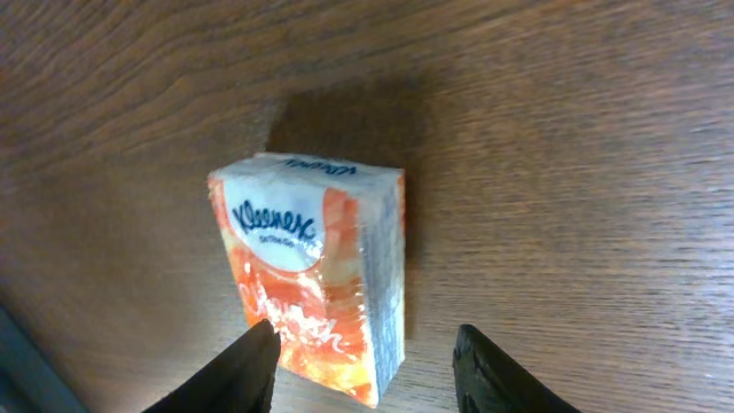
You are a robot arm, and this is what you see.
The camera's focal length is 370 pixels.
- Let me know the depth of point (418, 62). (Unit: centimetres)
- The depth is 9.0 cm.
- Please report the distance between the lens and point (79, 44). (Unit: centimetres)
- Maybe 14.0 cm.
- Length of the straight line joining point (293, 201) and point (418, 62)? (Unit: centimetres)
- 4.5 cm or so.
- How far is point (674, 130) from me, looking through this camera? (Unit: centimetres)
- Its depth is about 7.5 cm.
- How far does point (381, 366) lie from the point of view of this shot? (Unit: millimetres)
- I'd estimate 110 mm.
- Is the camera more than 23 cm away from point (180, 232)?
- No.
